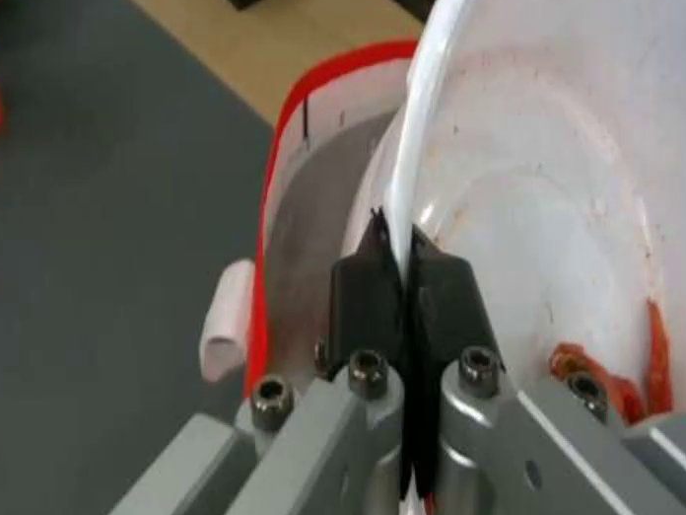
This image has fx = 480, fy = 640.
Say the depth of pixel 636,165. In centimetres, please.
21.0
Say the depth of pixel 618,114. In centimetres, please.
20.5
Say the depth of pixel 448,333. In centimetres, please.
9.9
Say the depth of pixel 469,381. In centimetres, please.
8.8
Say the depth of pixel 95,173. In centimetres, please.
47.2
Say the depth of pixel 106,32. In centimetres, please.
55.2
